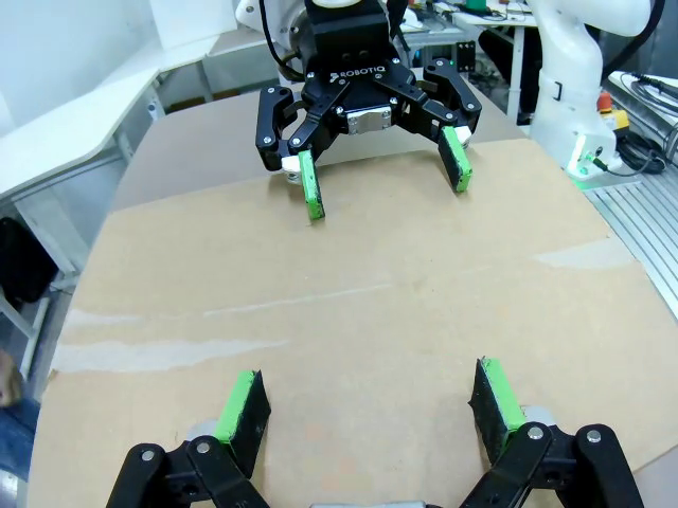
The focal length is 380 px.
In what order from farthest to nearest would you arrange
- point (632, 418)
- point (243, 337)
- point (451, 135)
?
point (451, 135)
point (243, 337)
point (632, 418)

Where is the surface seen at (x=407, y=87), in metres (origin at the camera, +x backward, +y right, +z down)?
(-0.265, 0.058, -0.131)

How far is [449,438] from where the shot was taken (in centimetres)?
13.2

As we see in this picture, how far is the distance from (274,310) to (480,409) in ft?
0.356

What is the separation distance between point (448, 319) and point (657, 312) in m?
0.116

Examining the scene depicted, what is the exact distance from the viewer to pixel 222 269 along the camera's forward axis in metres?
0.217

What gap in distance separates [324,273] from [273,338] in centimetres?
4.6

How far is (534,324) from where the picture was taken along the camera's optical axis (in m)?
0.163

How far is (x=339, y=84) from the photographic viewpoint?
27.0 centimetres

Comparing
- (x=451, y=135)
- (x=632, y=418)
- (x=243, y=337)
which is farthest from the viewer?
(x=451, y=135)

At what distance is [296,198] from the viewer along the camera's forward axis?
0.948 feet

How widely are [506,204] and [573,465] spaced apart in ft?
0.584

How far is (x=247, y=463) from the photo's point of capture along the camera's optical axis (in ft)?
0.374

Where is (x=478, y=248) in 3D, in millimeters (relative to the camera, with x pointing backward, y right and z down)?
(-202, 82, -8)

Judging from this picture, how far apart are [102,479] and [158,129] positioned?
24.09 inches

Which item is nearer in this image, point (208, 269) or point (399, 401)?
point (399, 401)

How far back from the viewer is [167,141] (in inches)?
22.29

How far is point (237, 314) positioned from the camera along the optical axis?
0.190 metres

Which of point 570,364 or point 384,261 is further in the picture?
point 384,261

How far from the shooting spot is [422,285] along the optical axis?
0.189m

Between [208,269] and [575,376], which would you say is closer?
[575,376]

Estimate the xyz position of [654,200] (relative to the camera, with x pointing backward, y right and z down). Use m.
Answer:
(-0.429, 0.490, -0.093)
